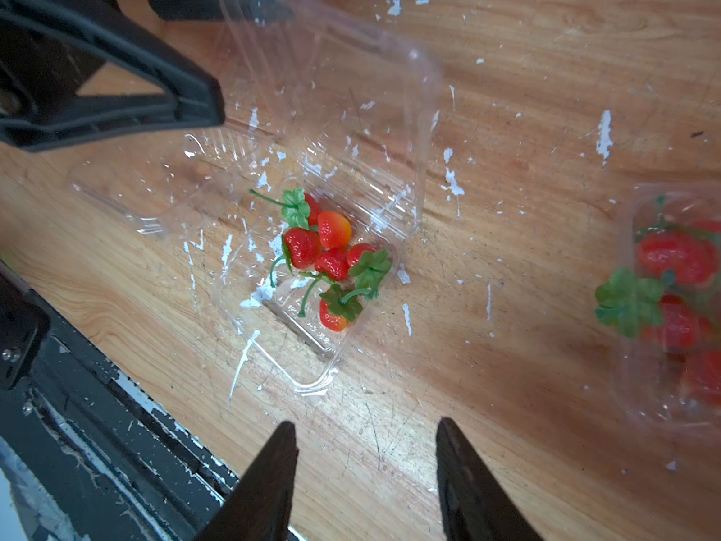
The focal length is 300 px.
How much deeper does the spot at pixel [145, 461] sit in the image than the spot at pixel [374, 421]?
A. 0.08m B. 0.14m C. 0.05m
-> C.
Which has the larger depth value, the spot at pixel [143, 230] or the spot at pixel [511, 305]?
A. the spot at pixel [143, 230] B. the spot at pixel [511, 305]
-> A.
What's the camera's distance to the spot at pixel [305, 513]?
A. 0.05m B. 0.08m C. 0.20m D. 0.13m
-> C.
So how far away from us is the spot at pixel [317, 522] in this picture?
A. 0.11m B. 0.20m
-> B.
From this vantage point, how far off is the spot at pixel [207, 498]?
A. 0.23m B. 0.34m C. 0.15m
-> A.
